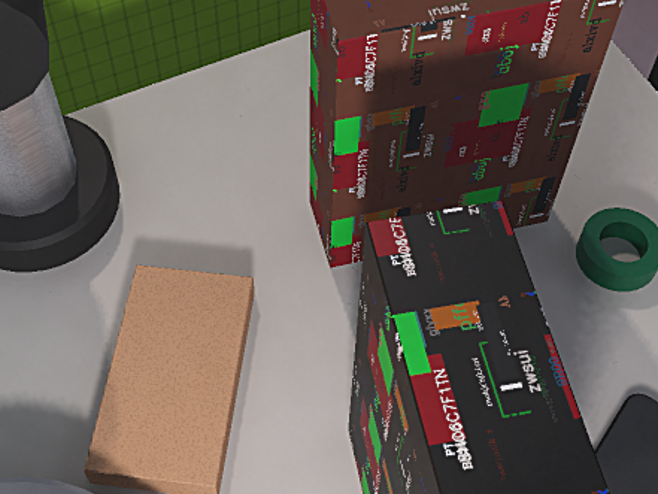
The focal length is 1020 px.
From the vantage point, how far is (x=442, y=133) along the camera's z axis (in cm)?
60.0

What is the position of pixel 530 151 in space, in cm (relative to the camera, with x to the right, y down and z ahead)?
(12.5, -6.0, 64.0)

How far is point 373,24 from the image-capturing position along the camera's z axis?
0.520 m

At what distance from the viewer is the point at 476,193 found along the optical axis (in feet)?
2.181

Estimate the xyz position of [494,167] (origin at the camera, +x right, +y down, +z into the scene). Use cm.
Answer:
(10.4, -5.0, 64.5)

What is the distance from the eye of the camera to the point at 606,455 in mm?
619

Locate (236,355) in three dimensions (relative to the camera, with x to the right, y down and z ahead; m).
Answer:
(-0.057, 0.067, 0.634)

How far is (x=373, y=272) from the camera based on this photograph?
442mm

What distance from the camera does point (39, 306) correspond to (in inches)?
26.62

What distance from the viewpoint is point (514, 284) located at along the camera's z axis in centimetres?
42.5

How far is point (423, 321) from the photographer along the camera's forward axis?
41.4 centimetres

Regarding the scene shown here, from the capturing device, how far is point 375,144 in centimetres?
59.2

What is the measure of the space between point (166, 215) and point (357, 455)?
0.224 metres
